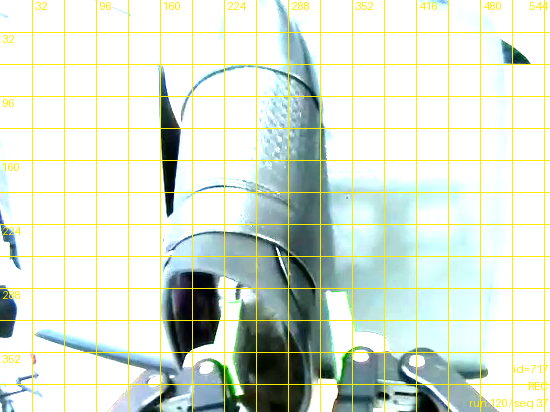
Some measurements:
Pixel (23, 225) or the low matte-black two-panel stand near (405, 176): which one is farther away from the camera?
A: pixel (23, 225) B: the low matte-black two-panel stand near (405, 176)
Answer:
A
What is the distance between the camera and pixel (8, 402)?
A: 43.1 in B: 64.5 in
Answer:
B
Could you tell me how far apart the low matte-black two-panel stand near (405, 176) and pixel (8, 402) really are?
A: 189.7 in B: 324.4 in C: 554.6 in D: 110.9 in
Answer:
D
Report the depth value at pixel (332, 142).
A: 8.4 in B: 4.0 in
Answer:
A
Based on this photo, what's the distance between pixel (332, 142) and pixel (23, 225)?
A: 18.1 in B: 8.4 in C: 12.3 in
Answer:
C
